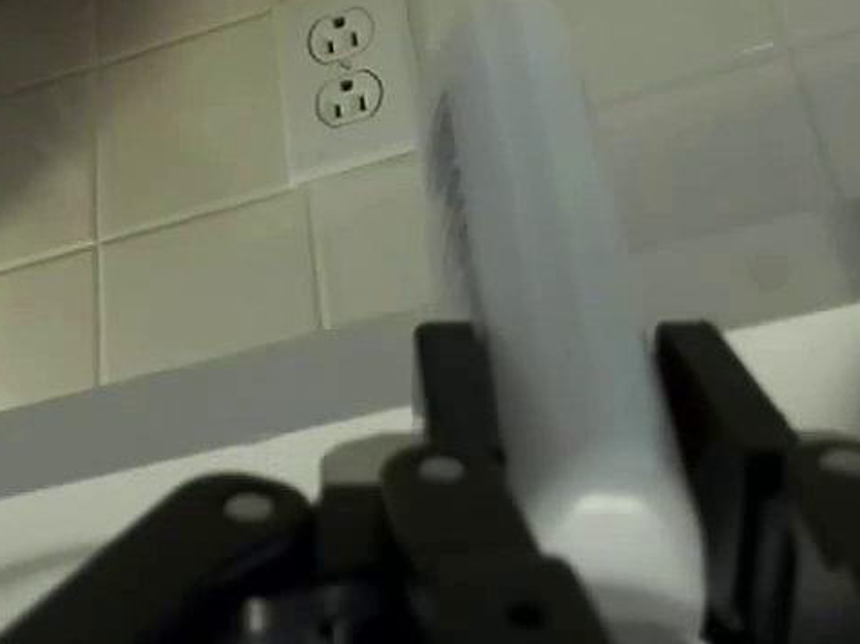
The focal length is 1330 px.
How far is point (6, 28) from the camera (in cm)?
74.4
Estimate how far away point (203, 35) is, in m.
0.70
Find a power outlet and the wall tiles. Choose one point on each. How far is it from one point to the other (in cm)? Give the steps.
Power outlet: at (346, 69), depth ≈ 65.6 cm
Wall tiles: at (191, 132), depth ≈ 67.1 cm
Difference across the image ≈ 8.4 cm
Depth difference = 67.1 − 65.6 = 1.5 cm
Distance = √(difference across the image² + depth difference²) = √(8.4² + 1.5²) = 8.5 cm
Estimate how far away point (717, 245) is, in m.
0.23
